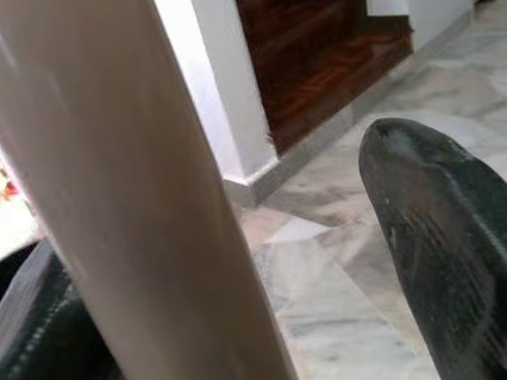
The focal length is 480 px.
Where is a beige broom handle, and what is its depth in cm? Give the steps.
Position in the image: (82, 185)
Endpoints: (26, 194), (193, 108)
Apparent size = √((193 - 26)² + (194 - 108)²) = 188 px
Actual size ≈ 2.6 cm
Depth = focal length · actual size / apparent size = 480 · 2.6 / 188 = 6.6 cm
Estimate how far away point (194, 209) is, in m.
0.07
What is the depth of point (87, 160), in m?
0.06
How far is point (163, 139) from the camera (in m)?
0.06
